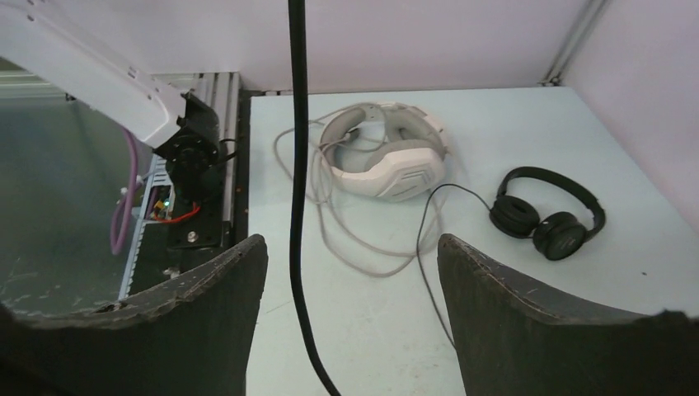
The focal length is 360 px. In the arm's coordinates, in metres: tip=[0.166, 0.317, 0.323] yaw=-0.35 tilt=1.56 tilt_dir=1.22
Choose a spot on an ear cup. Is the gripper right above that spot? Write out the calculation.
Ear cup: at (513, 214)
Going straight down, the gripper lands at: (331, 391)
Gap right in the image: about 0.252 m
Gap up in the image: about 0.220 m
Image right, in the arm's axes = (cos(yaw), sin(yaw)) = (cos(-0.35), sin(-0.35)) = (0.939, -0.343)
Image up, in the arm's axes = (-sin(yaw), cos(yaw)) = (0.343, 0.939)
Move = gap right * image right + gap up * image up = 0.252 * (0.939, -0.343) + 0.220 * (0.343, 0.939) = (0.312, 0.120) m
Target = tip + move = (0.166, 0.317) + (0.312, 0.120) = (0.478, 0.437) m
Distance to move = sqrt(0.312^2 + 0.120^2) = 0.334 m
Lined up (within 0.02 m)? 0.334 >= 0.02, so no
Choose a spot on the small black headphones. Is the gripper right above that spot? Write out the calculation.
Small black headphones: at (561, 234)
Going straight down, the gripper lands at: (331, 391)
Gap right in the image: about 0.304 m
Gap up in the image: about 0.180 m
Image right, in the arm's axes = (cos(yaw), sin(yaw)) = (cos(-0.35), sin(-0.35)) = (0.939, -0.343)
Image up, in the arm's axes = (-sin(yaw), cos(yaw)) = (0.343, 0.939)
Move = gap right * image right + gap up * image up = 0.304 * (0.939, -0.343) + 0.180 * (0.343, 0.939) = (0.347, 0.065) m
Target = tip + move = (0.166, 0.317) + (0.347, 0.065) = (0.513, 0.382) m
Distance to move = sqrt(0.347^2 + 0.065^2) = 0.353 m
Lined up (within 0.02 m)? 0.353 >= 0.02, so no
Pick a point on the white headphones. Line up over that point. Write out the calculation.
White headphones: at (404, 168)
Going straight down, the gripper lands at: (331, 391)
Gap right in the image: about 0.089 m
Gap up in the image: about 0.260 m
Image right, in the arm's axes = (cos(yaw), sin(yaw)) = (cos(-0.35), sin(-0.35)) = (0.939, -0.343)
Image up, in the arm's axes = (-sin(yaw), cos(yaw)) = (0.343, 0.939)
Move = gap right * image right + gap up * image up = 0.089 * (0.939, -0.343) + 0.260 * (0.343, 0.939) = (0.173, 0.214) m
Target = tip + move = (0.166, 0.317) + (0.173, 0.214) = (0.339, 0.531) m
Distance to move = sqrt(0.173^2 + 0.214^2) = 0.275 m
Lined up before the move (within 0.02 m)? 0.275 >= 0.02, so no
